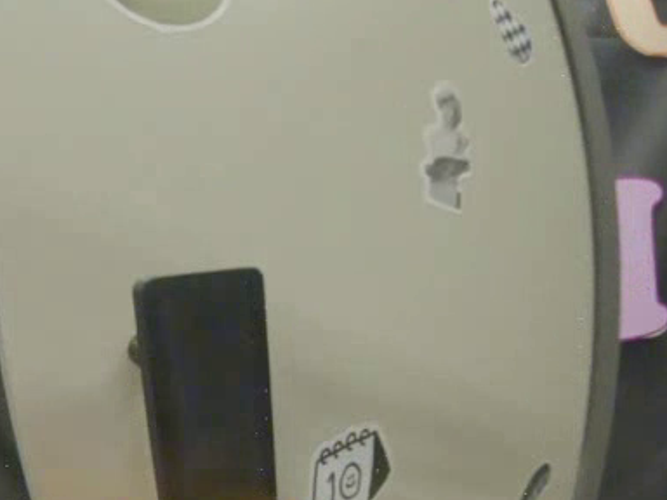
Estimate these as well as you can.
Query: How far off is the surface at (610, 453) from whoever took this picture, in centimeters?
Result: Roughly 88.7 cm.
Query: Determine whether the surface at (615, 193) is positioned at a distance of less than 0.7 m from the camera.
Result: yes
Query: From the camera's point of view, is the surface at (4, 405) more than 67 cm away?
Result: yes
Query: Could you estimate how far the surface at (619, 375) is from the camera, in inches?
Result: Maybe 34.8 in.
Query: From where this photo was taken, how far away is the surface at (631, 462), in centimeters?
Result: Depth: 88.1 cm.
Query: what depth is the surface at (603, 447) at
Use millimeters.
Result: Maybe 372 mm.
